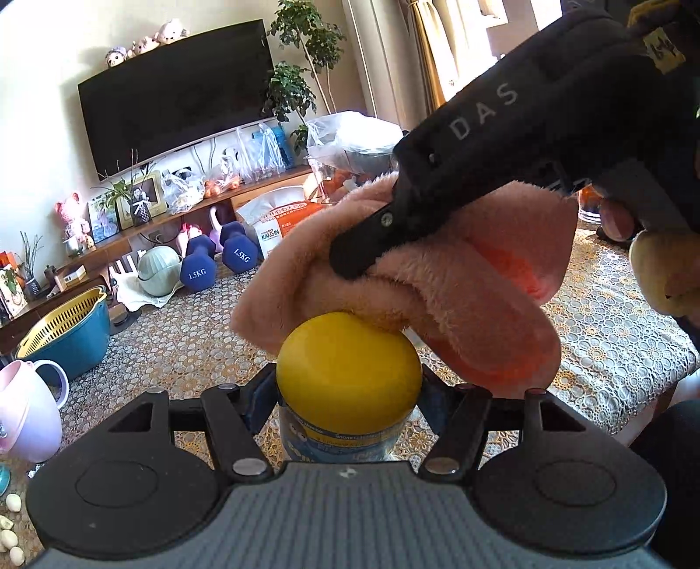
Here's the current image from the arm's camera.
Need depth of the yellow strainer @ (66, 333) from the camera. 0.296 m
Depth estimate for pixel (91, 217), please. 1.530 m
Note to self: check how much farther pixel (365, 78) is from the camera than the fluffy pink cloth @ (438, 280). 1.442 m
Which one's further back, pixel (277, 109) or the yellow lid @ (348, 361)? Pixel (277, 109)
